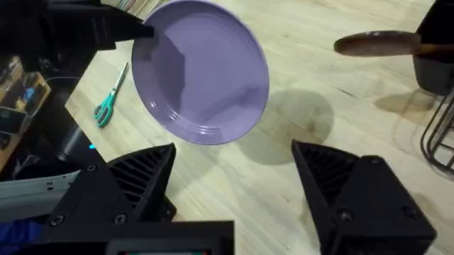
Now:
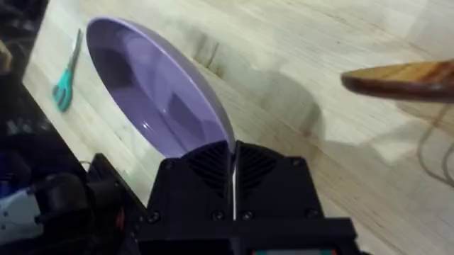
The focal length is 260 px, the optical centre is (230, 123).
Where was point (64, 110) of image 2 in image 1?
[102, 126]
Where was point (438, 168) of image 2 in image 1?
[408, 146]
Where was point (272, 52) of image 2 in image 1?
[285, 73]
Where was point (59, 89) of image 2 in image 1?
[102, 108]
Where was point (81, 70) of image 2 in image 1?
[124, 94]
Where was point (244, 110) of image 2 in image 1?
[263, 116]
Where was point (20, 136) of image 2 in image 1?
[35, 165]
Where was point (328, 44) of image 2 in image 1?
[326, 67]
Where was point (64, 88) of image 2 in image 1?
[106, 107]
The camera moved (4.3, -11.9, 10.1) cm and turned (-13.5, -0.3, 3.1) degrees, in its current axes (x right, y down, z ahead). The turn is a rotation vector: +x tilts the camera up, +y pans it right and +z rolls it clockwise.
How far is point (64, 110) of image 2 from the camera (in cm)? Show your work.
Match in image 1: (102, 126)
Lens distortion: small
Without the rotation = (102, 126) rotated by (13.5, 0.3, -3.1) degrees = (100, 71)
Shift in y = 71 - 110 = -39 px
Pixels from centre = 71 - 123 = -52 px
Depth = (focal length * move down - pixels from centre * move ahead) / shift = (260 * (-11.9) - (-52) * 10.1) / (-39) = (-3094 - (-525.2)) / (-39) = -2568.8 / (-39) = 65.9 cm
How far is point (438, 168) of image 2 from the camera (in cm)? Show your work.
Match in image 1: (408, 146)
Lens distortion: small
Without the rotation = (408, 146) rotated by (13.5, 0.3, -3.1) degrees = (411, 74)
Shift in y = 74 - 168 = -94 px
Pixels from centre = 74 - 123 = -49 px
Depth = (focal length * move down - pixels from centre * move ahead) / shift = (260 * (-11.9) - (-49) * 10.1) / (-94) = (-3094 - (-494.9)) / (-94) = -2599.1 / (-94) = 27.6 cm
